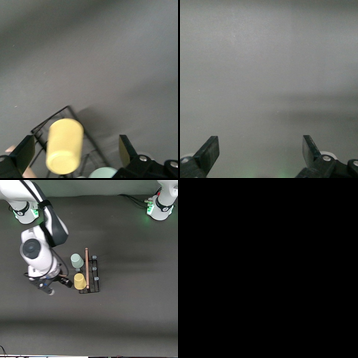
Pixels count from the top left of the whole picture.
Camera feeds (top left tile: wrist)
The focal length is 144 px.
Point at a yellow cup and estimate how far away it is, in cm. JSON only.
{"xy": [63, 150], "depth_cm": 24.6}
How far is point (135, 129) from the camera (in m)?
0.38
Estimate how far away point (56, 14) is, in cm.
36.0
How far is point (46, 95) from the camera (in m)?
0.39
